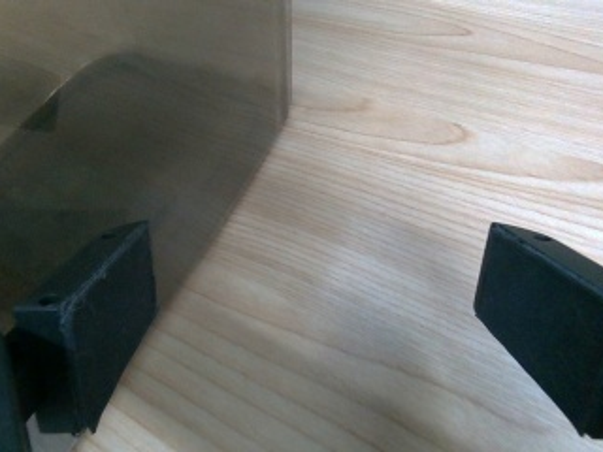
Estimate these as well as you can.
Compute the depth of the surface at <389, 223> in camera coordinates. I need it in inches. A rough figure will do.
The surface at <389, 223> sits 6 in from the camera.
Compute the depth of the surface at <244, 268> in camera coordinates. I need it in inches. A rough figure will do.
The surface at <244, 268> sits 6 in from the camera.
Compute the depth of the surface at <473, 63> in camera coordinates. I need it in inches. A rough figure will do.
The surface at <473, 63> sits 7 in from the camera.
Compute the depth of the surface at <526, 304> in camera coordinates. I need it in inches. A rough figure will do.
The surface at <526, 304> sits 3 in from the camera.
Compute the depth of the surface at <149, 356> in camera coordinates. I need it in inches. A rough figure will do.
The surface at <149, 356> sits 5 in from the camera.
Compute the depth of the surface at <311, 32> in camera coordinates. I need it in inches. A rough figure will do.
The surface at <311, 32> sits 8 in from the camera.
